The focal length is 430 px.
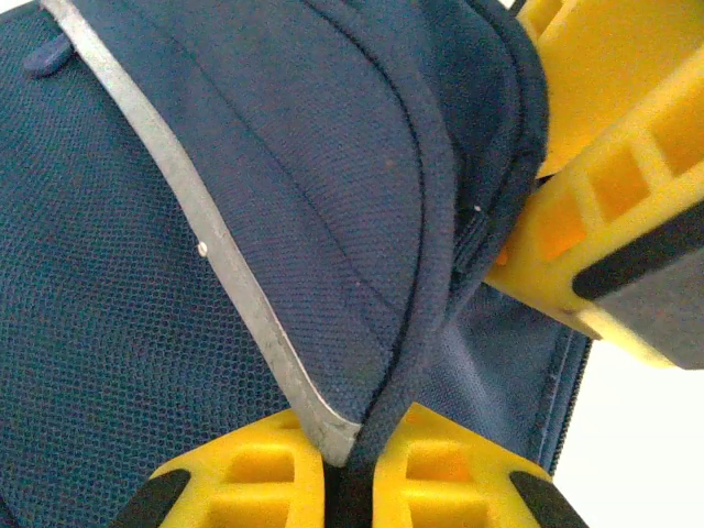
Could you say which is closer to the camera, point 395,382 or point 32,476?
point 395,382

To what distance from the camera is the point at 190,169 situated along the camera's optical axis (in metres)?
0.100

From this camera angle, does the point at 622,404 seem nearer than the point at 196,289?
No

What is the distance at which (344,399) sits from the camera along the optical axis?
0.224 ft

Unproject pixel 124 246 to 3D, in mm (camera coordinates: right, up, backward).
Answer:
(-65, 6, -127)

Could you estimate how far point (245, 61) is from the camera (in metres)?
0.103

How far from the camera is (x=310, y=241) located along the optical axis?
8.1cm

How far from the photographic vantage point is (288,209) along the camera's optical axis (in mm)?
85

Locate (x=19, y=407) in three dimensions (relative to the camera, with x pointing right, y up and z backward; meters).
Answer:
(-0.087, -0.037, -0.114)

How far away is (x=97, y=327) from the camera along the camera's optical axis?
11.9cm

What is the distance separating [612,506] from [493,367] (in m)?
0.106

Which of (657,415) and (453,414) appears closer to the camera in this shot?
(453,414)

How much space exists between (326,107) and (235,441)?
65mm

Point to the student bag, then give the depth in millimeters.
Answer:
(166, 331), 116 millimeters

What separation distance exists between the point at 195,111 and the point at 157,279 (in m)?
0.047

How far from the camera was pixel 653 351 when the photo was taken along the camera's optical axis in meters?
0.073

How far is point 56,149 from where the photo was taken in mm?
144

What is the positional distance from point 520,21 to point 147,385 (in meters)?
0.122
